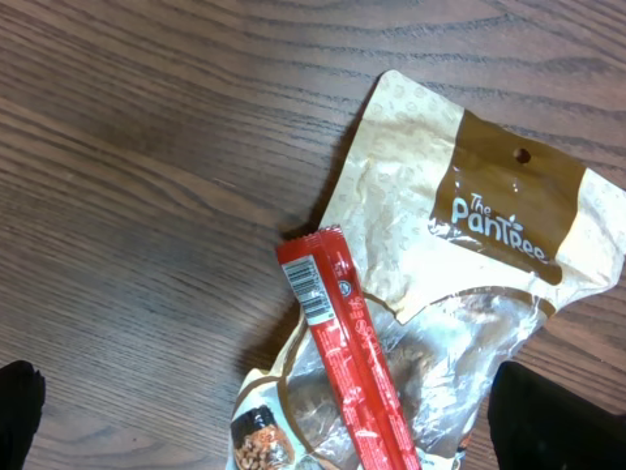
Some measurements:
Query: If the beige snack pouch were pushed sideways toward the image's middle, would it go left or right?
Result: left
Query: Suppose the brown header is slid to the left in the camera's view while the gripper stays still. Relative to the gripper, is the brown header moving away from it or toward it?
Result: toward it
Query: Which side of the photo is the brown header not on, right or left?
Result: left
